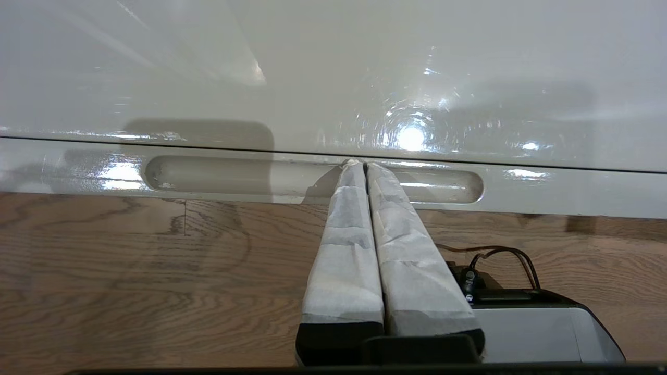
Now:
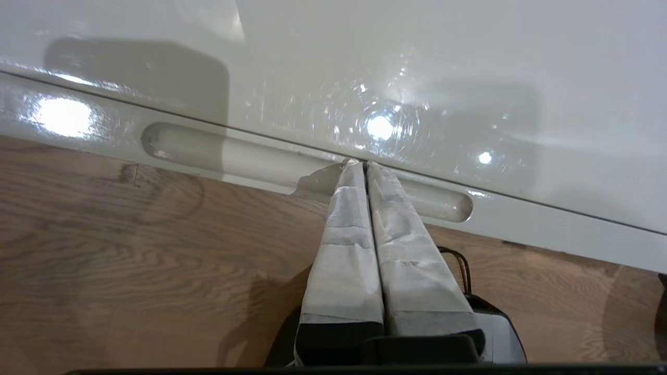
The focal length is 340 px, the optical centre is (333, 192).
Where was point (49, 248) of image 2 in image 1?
[120, 305]
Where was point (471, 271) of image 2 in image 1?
[536, 267]
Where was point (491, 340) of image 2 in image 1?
[574, 337]
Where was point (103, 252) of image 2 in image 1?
[167, 302]
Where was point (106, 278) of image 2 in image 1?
[172, 327]
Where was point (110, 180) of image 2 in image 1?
[163, 233]
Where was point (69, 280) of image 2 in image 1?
[140, 333]
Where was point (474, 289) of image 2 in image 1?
[544, 285]
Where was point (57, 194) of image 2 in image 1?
[121, 254]
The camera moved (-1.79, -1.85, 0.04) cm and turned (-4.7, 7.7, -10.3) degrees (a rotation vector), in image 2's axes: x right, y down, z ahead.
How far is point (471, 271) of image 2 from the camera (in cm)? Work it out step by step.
Match in image 1: (536, 267)
Lens distortion: small
With the camera's turn undone = (536, 267) rotated by (4.7, -7.7, 10.3) degrees = (463, 263)
Disparity in x = 463 - 471 = -8 px, too small to triangulate
Depth ≈ 85.5 cm
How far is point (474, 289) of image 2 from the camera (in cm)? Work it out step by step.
Match in image 1: (544, 285)
Lens distortion: small
With the camera's turn undone = (544, 285) rotated by (4.7, -7.7, 10.3) degrees = (466, 280)
Disparity in y = 280 - 289 = -9 px, too small to triangulate
Depth ≈ 86.4 cm
